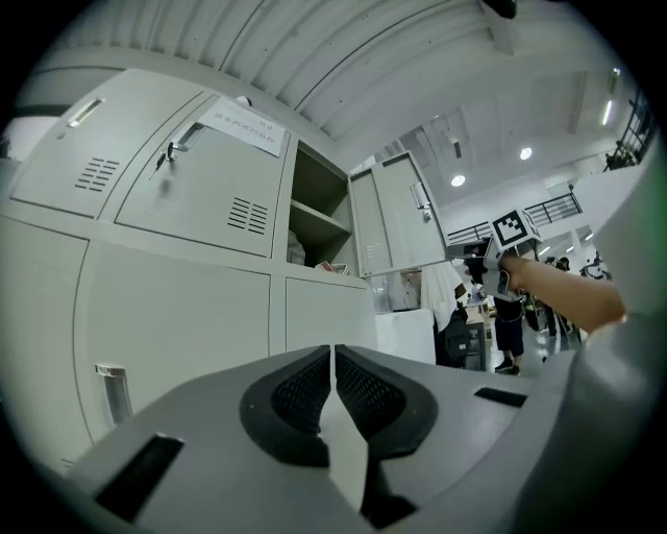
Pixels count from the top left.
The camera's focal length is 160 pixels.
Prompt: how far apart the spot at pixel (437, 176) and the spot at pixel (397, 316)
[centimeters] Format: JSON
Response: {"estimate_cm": 566.6}

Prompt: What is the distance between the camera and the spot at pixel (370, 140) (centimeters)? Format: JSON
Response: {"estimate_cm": 115.0}

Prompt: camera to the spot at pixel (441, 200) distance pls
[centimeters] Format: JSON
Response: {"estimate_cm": 439.3}

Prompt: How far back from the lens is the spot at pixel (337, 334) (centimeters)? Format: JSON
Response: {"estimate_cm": 33.6}

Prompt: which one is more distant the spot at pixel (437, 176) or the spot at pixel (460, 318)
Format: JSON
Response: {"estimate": "spot at pixel (437, 176)"}

